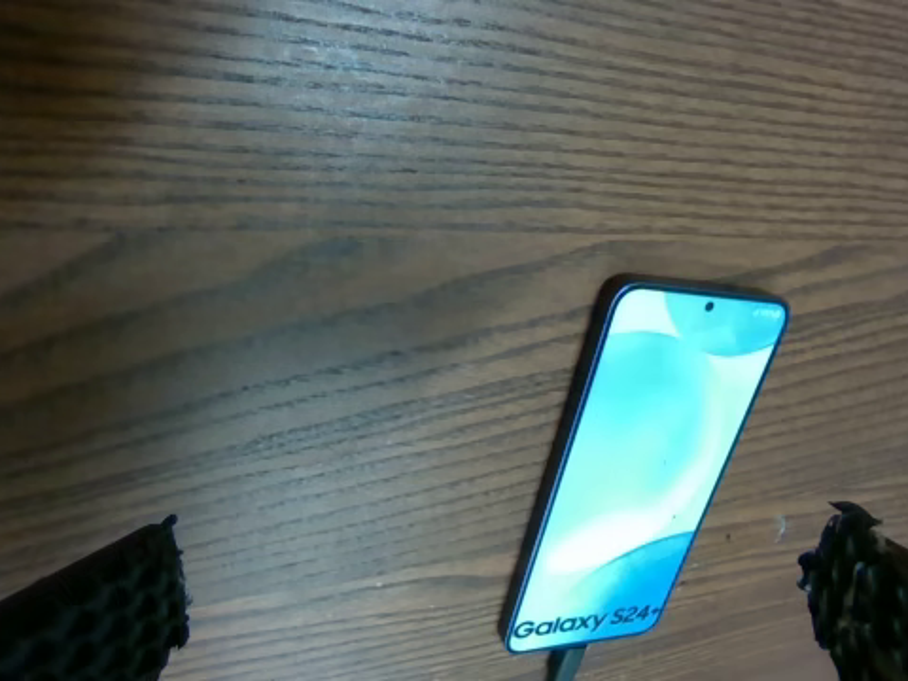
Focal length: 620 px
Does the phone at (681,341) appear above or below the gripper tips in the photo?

Above.

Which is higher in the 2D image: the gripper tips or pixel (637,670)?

The gripper tips.

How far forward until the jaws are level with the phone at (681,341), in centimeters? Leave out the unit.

11.2

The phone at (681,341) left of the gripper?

No.

